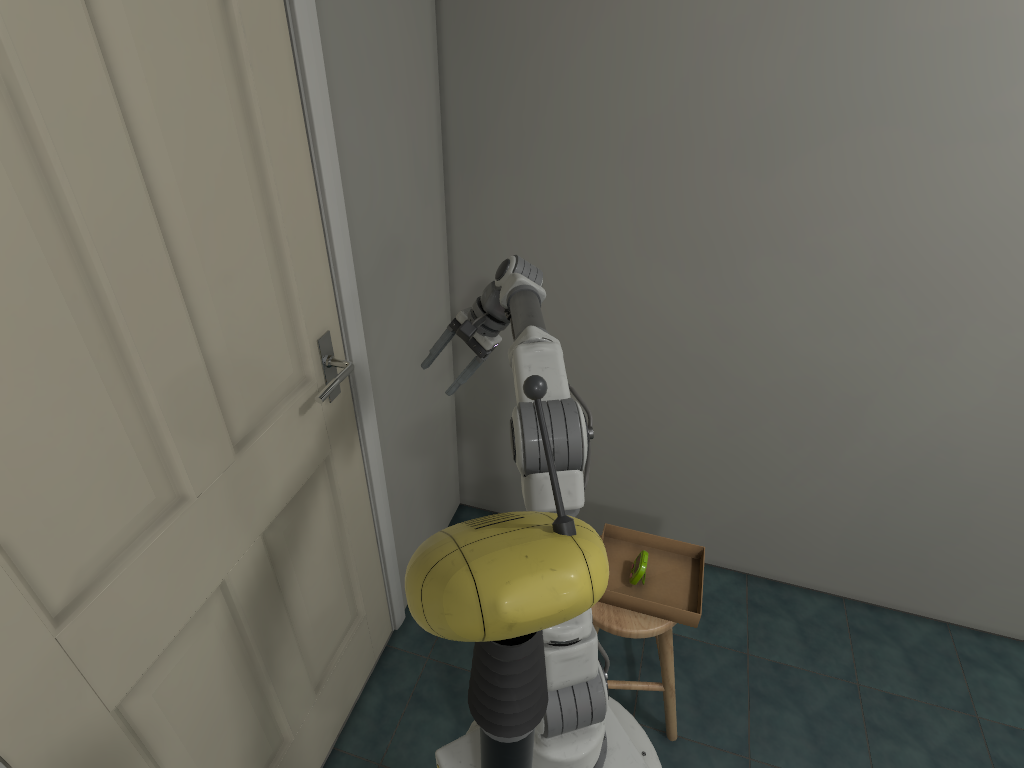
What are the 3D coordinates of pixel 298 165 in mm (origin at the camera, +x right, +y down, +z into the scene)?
(-355, -363, 994)

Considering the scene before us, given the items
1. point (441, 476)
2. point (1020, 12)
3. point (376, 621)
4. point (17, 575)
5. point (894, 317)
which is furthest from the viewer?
point (441, 476)

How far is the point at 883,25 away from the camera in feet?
3.727

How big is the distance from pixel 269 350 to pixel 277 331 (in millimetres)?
36

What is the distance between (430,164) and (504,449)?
0.966 metres

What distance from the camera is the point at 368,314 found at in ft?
4.305

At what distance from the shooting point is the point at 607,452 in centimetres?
191.2

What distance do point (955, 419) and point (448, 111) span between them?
148.7 centimetres

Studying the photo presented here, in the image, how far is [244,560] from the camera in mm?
1050

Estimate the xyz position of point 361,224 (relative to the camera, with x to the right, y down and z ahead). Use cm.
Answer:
(-30.6, -32.4, 121.6)

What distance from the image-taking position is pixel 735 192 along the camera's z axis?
1375 mm

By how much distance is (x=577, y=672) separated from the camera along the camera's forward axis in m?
0.759

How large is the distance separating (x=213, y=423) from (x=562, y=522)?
707 mm

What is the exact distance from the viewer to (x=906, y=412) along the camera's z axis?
154.3 centimetres

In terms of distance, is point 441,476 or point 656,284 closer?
point 656,284

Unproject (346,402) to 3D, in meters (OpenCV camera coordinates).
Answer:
(-0.358, 0.040, 1.294)

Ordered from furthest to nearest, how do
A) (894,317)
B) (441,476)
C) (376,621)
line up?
1. (441,476)
2. (376,621)
3. (894,317)

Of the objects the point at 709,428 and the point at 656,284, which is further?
the point at 709,428

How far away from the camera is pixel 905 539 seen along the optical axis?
175.7 centimetres

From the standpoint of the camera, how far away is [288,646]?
124.8 cm

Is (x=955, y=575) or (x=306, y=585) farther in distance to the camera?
(x=955, y=575)

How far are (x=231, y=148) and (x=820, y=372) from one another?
4.667ft

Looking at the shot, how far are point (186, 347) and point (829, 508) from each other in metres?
1.736
